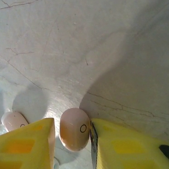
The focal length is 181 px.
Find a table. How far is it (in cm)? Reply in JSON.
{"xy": [62, 18], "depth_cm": 8.2}
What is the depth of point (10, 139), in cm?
6.9
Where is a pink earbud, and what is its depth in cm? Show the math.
Pixel: (74, 129)
Edges: (73, 151), (76, 108)
Apparent size = √((76 - 73)² + (151 - 108)²) = 43 px
True size ≈ 2.2 cm
Depth = focal length · true size / apparent size = 181 · 2.2 / 43 = 9.3 cm
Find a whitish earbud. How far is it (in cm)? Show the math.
Pixel: (14, 120)
Edges: (2, 124), (23, 116)
Apparent size = √((23 - 2)² + (124 - 116)²) = 22 px
True size ≈ 1.7 cm
Depth = focal length · true size / apparent size = 181 · 1.7 / 22 = 14.0 cm
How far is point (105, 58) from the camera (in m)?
0.076
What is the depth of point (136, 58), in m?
0.068
